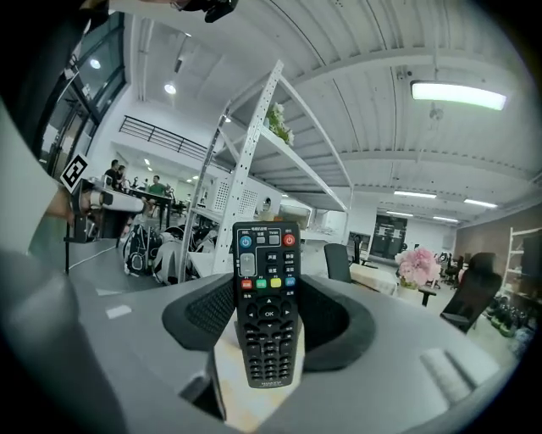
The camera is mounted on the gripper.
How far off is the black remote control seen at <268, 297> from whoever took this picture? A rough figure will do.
0.1 m
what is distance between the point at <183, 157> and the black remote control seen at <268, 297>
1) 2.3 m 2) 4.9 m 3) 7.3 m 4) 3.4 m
3
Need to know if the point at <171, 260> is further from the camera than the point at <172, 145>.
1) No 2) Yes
1
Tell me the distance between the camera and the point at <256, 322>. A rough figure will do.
0.1 m
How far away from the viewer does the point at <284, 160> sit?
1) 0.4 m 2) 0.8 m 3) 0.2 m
2
